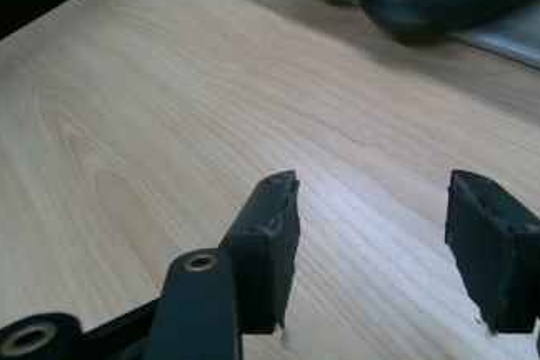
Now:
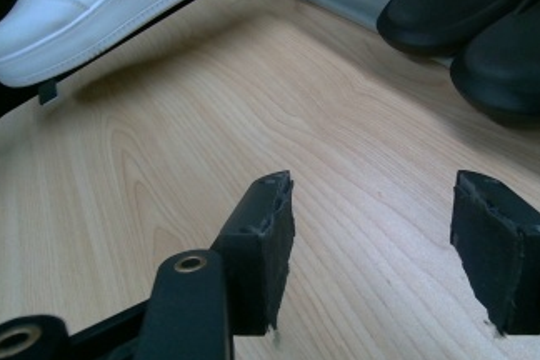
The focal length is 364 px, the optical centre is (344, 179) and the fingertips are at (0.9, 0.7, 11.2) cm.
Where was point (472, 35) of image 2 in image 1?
out of view
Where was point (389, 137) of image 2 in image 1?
[313, 67]
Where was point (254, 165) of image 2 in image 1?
[191, 107]
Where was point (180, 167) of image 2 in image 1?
[117, 118]
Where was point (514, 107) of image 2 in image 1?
[416, 21]
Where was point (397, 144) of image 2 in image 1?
[321, 71]
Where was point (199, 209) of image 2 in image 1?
[139, 149]
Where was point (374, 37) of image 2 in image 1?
out of view
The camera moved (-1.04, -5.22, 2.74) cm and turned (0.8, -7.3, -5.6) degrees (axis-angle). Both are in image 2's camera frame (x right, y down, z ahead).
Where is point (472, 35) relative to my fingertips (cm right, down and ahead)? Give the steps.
Match in image 1: out of view, so can't triangulate
Depth ≈ 24.2 cm
Right of the camera = (x - centre x) * depth / focal length = (472 - 344) * 24.2 / 364 = 8.5 cm
Down from the camera = (y - centre y) * depth / focal length = (35 - 179) * 24.2 / 364 = -9.6 cm
Offset = (right, down, depth) - fingertips = (8.5, -9.6, 24.2) - (0.9, 0.7, 11.2) = (7.6, -10.3, 13.0) cm
Would closing now pinch that exact spot? no
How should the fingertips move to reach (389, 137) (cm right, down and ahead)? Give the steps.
Match in image 1: (313, 67)
Lens distortion: small
Without the rotation = (313, 67) rotated by (-0.8, 7.3, 5.6) degrees = (370, 72)
Parallax in y = 72 - 137 = -65 px
Pixels from centre = 72 - 179 = -107 px
Depth = (focal length * move down - pixels from centre * move ahead) / parallax = (364 * (-5.22) - (-107) * 2.74) / (-65) = (-1900.08 - (-293.18)) / (-65) = -1606.9 / (-65) = 24.7 cm
Right of the camera = (x - centre x) * depth / focal length = (389 - 344) * 24.7 / 364 = 3.1 cm
Down from the camera = (y - centre y) * depth / focal length = (137 - 179) * 24.7 / 364 = -2.8 cm
Offset = (right, down, depth) - fingertips = (3.1, -2.8, 24.7) - (0.9, 0.7, 11.2) = (2.2, -3.5, 13.5) cm
Would closing now pinch that exact spot? no
